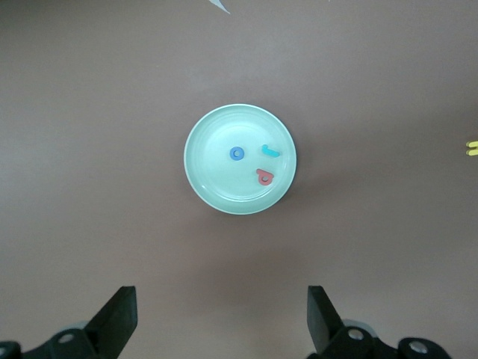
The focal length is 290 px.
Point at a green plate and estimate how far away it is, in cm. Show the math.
Location: (240, 149)
Endpoints: (200, 119), (279, 198)
Size in the image = √((279 - 200)² + (198 - 119)²) = 112 px
Real size ≈ 19.6 cm
Distance = focal length · real size / size in the image = 290 · 19.6 / 112 = 50.8 cm
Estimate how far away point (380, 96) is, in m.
0.486
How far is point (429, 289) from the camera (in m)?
0.572
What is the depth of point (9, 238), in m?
0.616
